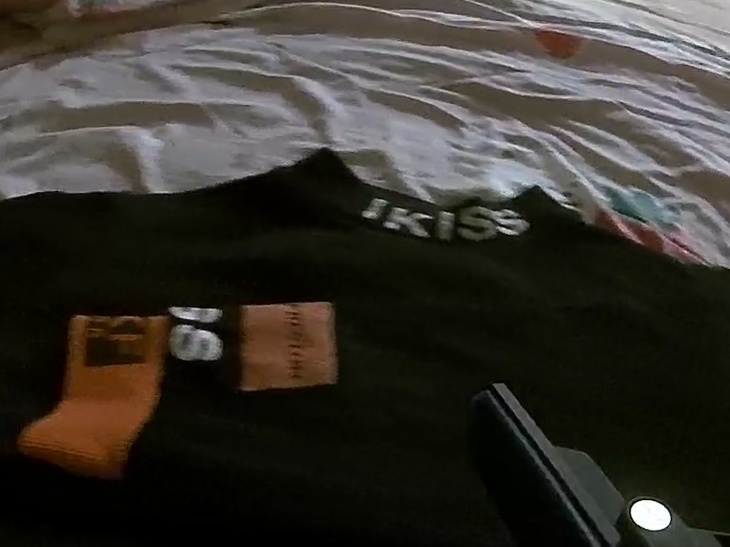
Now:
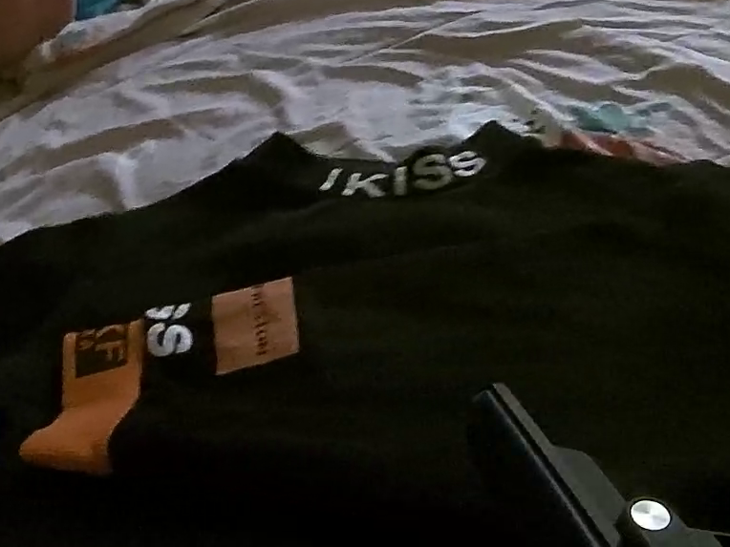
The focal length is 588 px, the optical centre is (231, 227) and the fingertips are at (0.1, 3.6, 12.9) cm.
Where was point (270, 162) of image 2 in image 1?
[312, 177]
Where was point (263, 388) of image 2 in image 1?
[286, 412]
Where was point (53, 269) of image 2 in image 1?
[62, 241]
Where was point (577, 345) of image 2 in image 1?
[596, 421]
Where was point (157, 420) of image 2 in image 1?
[171, 430]
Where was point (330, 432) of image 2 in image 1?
[362, 472]
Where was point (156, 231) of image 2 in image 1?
[179, 223]
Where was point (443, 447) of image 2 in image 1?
[472, 503]
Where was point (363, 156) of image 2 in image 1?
[404, 190]
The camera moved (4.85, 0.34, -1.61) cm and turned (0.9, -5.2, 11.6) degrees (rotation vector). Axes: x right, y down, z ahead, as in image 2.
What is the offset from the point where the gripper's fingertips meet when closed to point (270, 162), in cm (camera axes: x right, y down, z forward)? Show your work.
Match in image 1: (312, 177)
Lens distortion: small
Corrected for the turn = (312, 177) rotated by (-0.9, 5.2, -11.6) degrees = (356, 165)
Parallax in x = 356 - 270 = 86 px
Pixels from centre = 356 - 231 = 125 px
Depth = (focal length * move right - pixels from centre * move ahead) / parallax = (588 * 4.85 - 125 * (-1.61)) / 86 = (2851.8 - (-201.25)) / 86 = 3053.05 / 86 = 35.5 cm
Right of the camera = (x - centre x) * depth / focal length = (270 - 231) * 35.5 / 588 = 2.4 cm
Down from the camera = (y - centre y) * depth / focal length = (162 - 227) * 35.5 / 588 = -3.9 cm
Offset = (right, down, depth) - fingertips = (2.4, -3.9, 35.5) - (0.1, 3.6, 12.9) = (2.3, -7.5, 22.6) cm
If I closed now, would that point be between the fingertips? no
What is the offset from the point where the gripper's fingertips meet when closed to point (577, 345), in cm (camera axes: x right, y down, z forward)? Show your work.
Match in image 1: (596, 421)
Lens distortion: too large to triangulate
Estimated depth ~ 20.5 cm
Right of the camera ~ 14.0 cm
Down from the camera ~ 4.8 cm
Offset = (right, down, depth) - fingertips = (14.0, 4.8, 20.5) - (0.1, 3.6, 12.9) = (13.9, 1.2, 7.6) cm
If I closed now, would that point be between the fingertips? no
